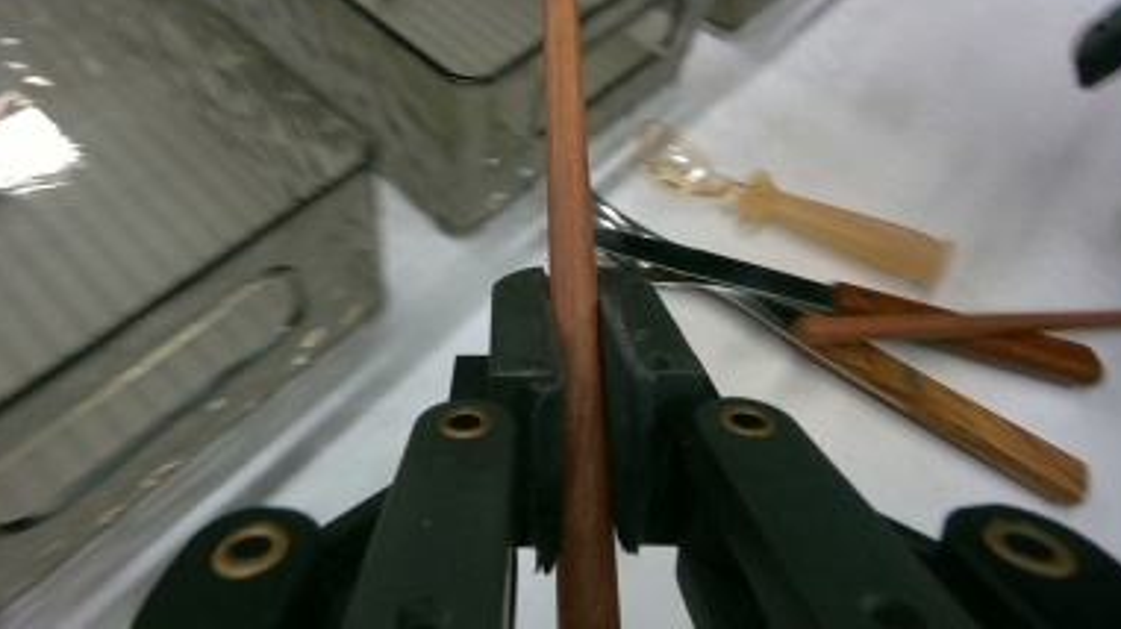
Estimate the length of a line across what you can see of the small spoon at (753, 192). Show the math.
Actual size ≈ 12.7 cm
Endpoints: (640, 145), (941, 272)
Size in pixels = √((941 - 640)² + (272 - 145)²) = 327 px
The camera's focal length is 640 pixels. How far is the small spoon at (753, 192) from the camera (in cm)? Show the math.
Distance from the camera = focal length · actual size / size in pixels = 640 · 12.7 / 327 = 24.9 cm
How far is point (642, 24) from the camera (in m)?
0.25
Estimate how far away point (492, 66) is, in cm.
29.4
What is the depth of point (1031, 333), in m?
0.23
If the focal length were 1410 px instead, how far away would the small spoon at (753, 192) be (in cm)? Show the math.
Distance from the camera = focal length · actual size / size in pixels = 1410 · 12.7 / 327 = 54.8 cm
